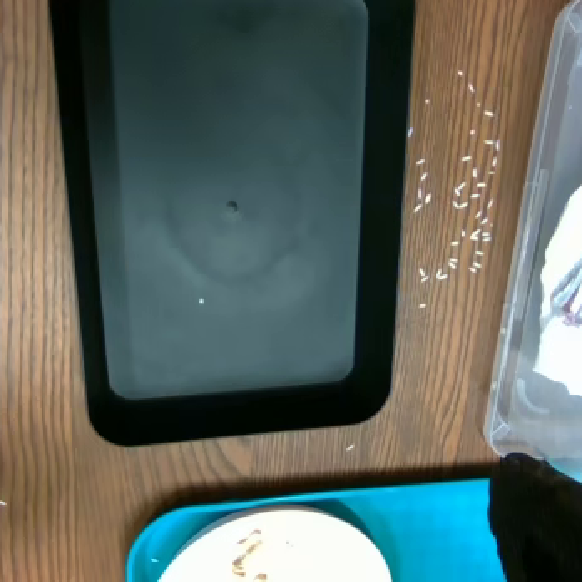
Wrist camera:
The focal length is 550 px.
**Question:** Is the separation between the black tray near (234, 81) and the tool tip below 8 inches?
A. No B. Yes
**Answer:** A.

